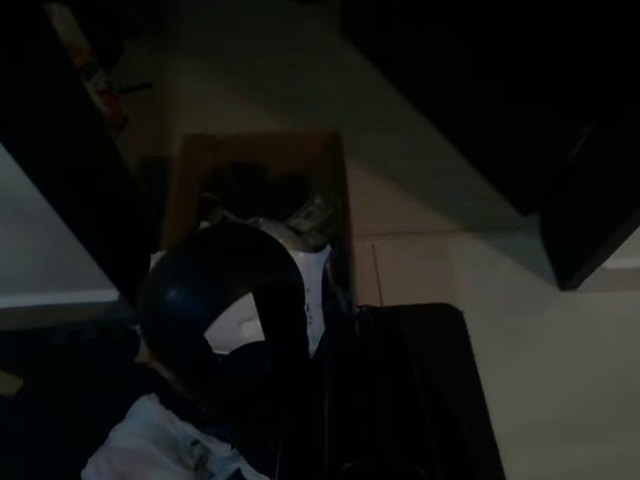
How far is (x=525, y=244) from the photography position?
3.033ft

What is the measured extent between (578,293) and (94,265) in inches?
32.83

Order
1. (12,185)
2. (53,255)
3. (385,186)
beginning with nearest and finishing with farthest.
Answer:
(12,185)
(53,255)
(385,186)

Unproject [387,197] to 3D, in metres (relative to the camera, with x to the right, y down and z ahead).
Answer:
(0.140, -0.089, 0.985)

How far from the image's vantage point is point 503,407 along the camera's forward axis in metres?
0.748

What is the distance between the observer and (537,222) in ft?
3.123

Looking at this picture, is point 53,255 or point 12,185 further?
point 53,255

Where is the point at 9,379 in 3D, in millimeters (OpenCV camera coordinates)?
(-518, 232, 776)

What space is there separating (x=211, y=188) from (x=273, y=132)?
0.545 ft

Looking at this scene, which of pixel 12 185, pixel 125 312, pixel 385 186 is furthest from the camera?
pixel 385 186

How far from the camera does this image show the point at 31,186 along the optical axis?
0.544m

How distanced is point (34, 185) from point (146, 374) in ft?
1.217

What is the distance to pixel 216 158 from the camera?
907 millimetres

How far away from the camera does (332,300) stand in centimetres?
71.5

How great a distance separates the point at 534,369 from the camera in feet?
2.572

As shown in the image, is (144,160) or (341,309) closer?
(341,309)

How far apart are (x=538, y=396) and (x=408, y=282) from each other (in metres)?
0.284

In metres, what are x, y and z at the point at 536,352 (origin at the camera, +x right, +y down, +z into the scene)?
(0.370, 0.193, 0.802)

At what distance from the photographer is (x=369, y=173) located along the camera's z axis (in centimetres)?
102.3

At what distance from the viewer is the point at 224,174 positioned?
2.982ft

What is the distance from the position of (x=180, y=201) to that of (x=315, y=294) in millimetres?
293

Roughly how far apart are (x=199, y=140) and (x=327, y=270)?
36.0 centimetres

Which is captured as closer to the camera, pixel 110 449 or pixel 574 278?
pixel 110 449
